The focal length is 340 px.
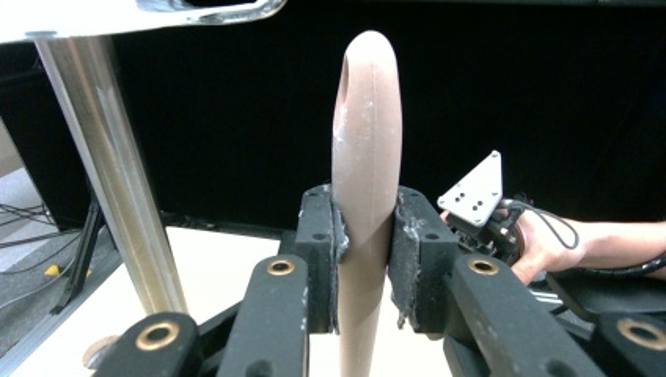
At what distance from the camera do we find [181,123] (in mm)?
1206

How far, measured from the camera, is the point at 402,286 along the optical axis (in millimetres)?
87

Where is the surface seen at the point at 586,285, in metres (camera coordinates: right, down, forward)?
(0.293, 0.111, 0.391)

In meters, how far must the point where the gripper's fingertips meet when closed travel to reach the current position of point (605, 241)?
0.364

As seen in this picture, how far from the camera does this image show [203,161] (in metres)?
1.274

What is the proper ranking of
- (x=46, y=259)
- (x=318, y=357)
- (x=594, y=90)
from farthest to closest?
(x=46, y=259) > (x=594, y=90) > (x=318, y=357)

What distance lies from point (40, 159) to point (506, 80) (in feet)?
4.949

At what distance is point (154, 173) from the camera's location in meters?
1.360

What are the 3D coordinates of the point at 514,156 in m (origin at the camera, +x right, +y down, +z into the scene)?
(0.569, -0.102, 1.067)

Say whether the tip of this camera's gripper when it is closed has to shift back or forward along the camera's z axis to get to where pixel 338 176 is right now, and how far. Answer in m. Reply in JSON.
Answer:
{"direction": "back", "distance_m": 0.020}

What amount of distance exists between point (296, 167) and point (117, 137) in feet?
3.603

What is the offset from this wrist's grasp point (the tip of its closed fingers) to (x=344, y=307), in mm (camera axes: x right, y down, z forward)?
(-6, 32, 1)

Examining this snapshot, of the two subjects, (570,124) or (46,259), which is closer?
(570,124)

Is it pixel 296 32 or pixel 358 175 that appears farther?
pixel 296 32

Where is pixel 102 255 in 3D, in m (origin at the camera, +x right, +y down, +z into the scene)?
(-0.954, 0.275, 1.402)

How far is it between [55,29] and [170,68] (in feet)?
3.924

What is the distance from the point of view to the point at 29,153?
3.630 ft

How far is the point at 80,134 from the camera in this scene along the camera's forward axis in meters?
0.107

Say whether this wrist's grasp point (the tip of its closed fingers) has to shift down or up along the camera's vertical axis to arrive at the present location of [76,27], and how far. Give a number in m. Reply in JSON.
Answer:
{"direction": "up", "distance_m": 0.040}

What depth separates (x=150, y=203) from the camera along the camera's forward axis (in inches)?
5.01

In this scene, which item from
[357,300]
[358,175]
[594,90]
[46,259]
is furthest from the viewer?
[46,259]

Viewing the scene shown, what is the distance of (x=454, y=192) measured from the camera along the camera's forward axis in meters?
0.336

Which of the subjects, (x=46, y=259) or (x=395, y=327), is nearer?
(x=395, y=327)

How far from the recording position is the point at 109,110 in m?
0.107

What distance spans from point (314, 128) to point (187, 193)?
2.074 feet

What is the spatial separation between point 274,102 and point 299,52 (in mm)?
181

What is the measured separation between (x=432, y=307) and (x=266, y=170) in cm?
119.0
